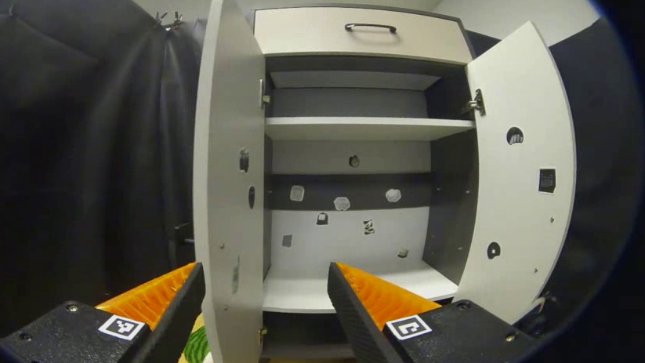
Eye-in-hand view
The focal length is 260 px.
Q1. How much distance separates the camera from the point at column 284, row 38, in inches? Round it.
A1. 16 in

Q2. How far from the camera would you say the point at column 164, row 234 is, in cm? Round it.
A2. 79 cm

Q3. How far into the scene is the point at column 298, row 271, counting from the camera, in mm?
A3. 707 mm

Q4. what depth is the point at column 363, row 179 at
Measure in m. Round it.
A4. 0.70 m

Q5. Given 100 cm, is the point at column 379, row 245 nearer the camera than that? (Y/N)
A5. Y

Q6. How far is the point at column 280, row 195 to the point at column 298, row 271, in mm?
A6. 268 mm

